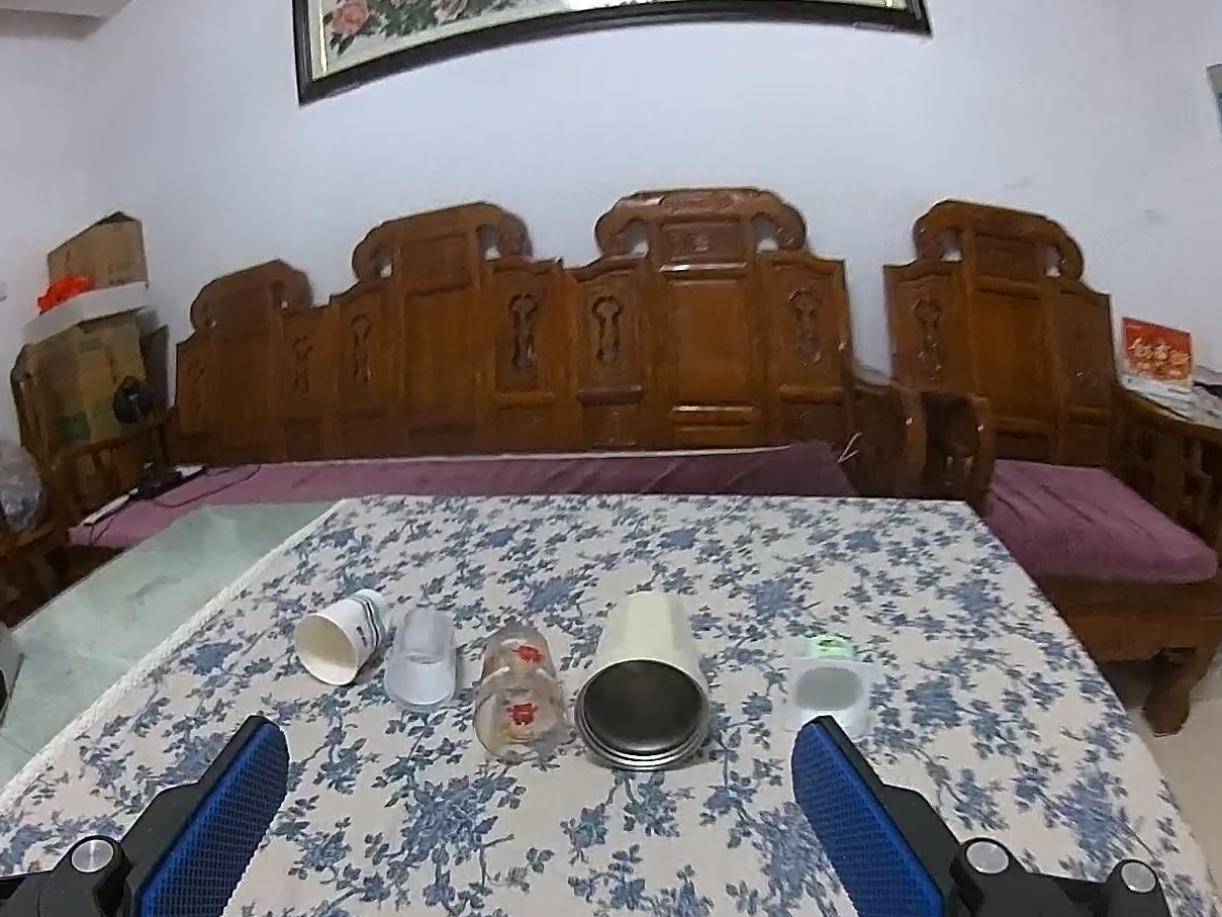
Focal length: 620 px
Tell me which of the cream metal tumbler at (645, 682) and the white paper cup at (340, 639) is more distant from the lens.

The white paper cup, it's more distant.

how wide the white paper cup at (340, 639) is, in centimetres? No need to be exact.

Best guess: 7 centimetres.

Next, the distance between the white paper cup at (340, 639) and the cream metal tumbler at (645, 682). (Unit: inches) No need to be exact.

11 inches

